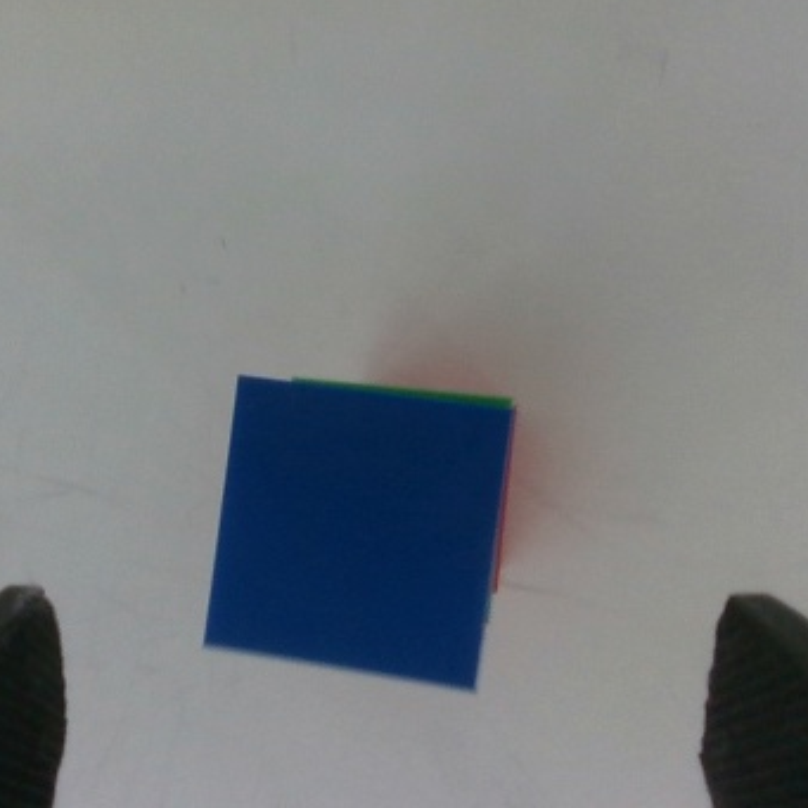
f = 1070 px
Operator: How much space is there between your fingertips and the blue cube seen at (354, 527)? [centimetres]
Robot: approx 8 centimeters
